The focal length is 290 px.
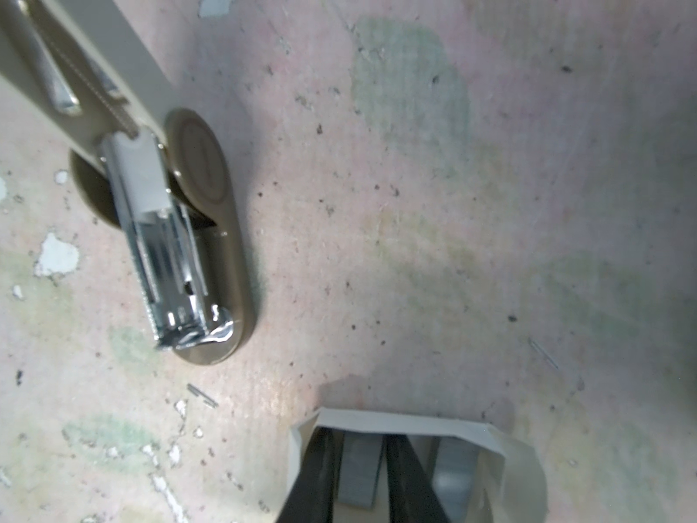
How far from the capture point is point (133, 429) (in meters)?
0.10

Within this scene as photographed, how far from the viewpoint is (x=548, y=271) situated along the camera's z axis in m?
0.09

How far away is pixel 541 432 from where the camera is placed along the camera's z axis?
9.0 centimetres

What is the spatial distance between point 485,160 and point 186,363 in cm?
11.4

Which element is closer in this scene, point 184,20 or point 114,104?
point 114,104

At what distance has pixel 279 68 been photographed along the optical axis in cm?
9.3

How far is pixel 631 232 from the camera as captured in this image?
0.281 ft

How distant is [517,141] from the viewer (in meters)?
0.09

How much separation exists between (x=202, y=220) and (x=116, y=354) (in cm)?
5.9

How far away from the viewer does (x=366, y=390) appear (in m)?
0.10

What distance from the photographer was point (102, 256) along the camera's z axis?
10.1cm

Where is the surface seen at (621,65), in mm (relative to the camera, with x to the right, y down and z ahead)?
(78, -53, 85)

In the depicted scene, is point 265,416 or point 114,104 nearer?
point 114,104

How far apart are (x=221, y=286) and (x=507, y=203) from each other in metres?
0.09

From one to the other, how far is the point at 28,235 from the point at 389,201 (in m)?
0.12

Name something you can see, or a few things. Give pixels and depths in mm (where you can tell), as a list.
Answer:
- small cream cardboard tray (515, 456)
- beige stapler (221, 253): 86 mm

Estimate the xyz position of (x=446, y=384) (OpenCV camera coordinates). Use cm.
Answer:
(3.2, 3.7, 9.2)
